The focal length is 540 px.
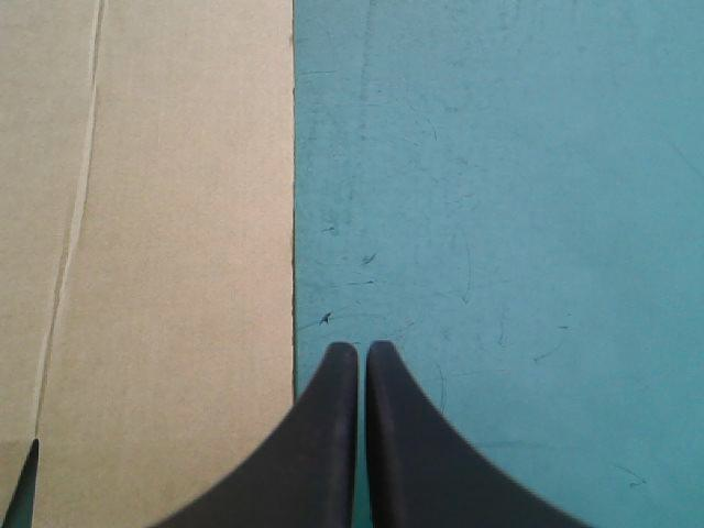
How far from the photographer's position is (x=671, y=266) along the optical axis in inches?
9.67

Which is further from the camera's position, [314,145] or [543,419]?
[314,145]

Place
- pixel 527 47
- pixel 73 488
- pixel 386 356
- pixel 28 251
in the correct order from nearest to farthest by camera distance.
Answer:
1. pixel 386 356
2. pixel 73 488
3. pixel 28 251
4. pixel 527 47

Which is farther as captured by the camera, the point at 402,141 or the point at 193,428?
the point at 402,141

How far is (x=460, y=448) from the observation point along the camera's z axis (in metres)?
0.078

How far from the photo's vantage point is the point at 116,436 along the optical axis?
219 mm

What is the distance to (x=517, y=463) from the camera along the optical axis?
0.716ft

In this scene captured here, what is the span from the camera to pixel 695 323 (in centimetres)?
23.7

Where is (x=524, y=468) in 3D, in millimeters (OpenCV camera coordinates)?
(69, 91, 218)

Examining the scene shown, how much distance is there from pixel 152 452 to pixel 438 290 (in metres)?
0.135

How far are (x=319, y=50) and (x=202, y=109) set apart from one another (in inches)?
2.67

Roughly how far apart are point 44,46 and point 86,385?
178 mm

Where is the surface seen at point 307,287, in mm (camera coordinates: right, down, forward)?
(-19, 22, 243)

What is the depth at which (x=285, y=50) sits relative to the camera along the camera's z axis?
284 mm

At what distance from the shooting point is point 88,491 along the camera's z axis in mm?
213

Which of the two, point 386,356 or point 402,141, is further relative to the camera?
point 402,141

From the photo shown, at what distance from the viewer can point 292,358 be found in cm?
23.2

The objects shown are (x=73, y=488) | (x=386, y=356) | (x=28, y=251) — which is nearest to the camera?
(x=386, y=356)

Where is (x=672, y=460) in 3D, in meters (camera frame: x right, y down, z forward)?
(0.128, 0.089, 0.219)

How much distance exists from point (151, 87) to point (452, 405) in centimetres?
21.0

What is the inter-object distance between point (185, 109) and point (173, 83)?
17 mm

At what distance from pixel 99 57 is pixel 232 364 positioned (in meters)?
0.174

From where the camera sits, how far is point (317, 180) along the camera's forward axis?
26.1 cm
